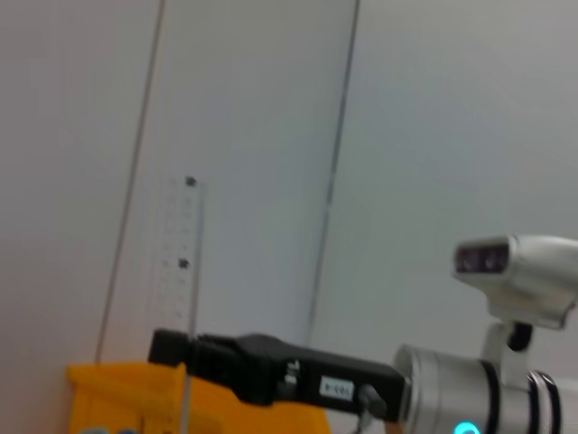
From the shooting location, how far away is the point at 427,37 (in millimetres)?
841

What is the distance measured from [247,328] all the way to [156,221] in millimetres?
207

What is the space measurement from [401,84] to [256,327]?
0.436 m

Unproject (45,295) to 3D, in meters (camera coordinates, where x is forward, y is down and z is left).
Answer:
(0.458, 0.063, 0.196)

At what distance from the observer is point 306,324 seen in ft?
2.602

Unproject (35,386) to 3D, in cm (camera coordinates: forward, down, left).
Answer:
(45.5, 13.7, 20.2)

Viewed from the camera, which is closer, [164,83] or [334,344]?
[164,83]

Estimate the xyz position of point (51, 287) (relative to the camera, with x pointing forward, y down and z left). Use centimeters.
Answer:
(46.2, 5.7, 19.3)

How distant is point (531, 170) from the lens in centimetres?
73.6

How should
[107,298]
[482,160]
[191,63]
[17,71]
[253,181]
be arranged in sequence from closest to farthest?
[17,71], [107,298], [191,63], [253,181], [482,160]

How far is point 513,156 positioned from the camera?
751 millimetres

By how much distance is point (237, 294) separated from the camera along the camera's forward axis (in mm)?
662

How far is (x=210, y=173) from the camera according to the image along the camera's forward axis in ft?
2.014

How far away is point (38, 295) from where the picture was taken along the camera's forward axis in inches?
17.83

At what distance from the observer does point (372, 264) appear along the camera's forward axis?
2.760 feet

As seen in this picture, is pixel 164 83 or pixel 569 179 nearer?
pixel 164 83

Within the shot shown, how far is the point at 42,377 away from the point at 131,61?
29.2 centimetres

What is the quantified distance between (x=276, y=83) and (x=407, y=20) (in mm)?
286

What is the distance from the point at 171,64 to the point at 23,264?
0.246 metres

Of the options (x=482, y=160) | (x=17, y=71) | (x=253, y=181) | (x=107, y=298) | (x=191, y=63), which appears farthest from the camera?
(x=482, y=160)

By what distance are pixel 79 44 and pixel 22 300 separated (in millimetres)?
219

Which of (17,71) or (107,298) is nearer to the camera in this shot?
(17,71)

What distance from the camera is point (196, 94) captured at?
23.32 inches
